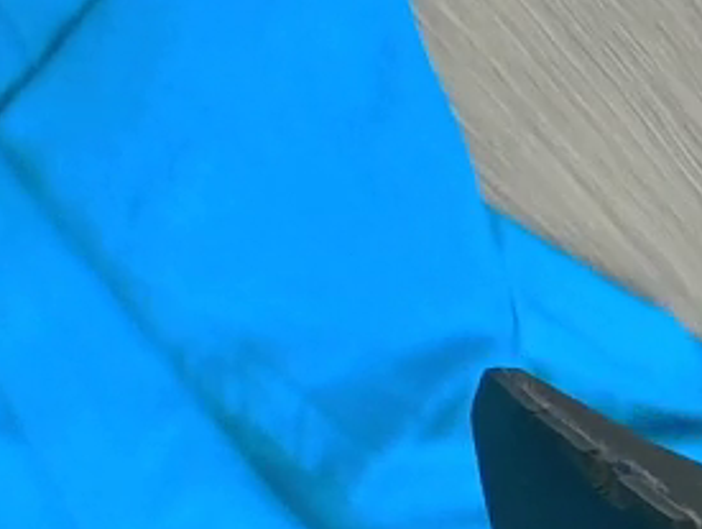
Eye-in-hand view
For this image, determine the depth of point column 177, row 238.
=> 27.9 cm.
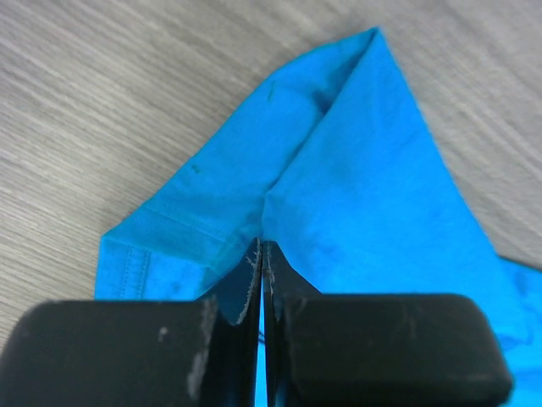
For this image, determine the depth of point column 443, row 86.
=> 15.5 cm.
